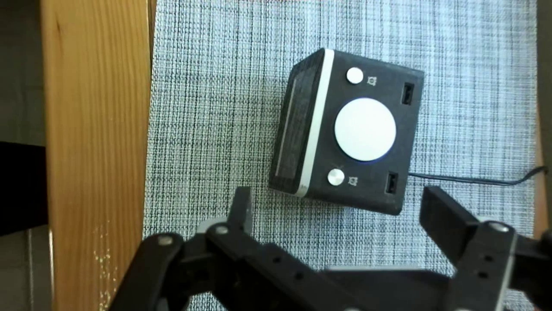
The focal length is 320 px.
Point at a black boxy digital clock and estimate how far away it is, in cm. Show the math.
Pixel: (345, 129)
Endpoints: (333, 202), (361, 56)
Size in pixels = √((361 - 333)² + (202 - 56)²) = 149 px
Physical size ≈ 9.6 cm
Distance from the camera = focal length × physical size / size in pixels = 320 × 9.6 / 149 = 20.6 cm
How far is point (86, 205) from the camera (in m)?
0.247
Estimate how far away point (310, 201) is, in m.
0.267
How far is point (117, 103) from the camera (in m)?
0.253
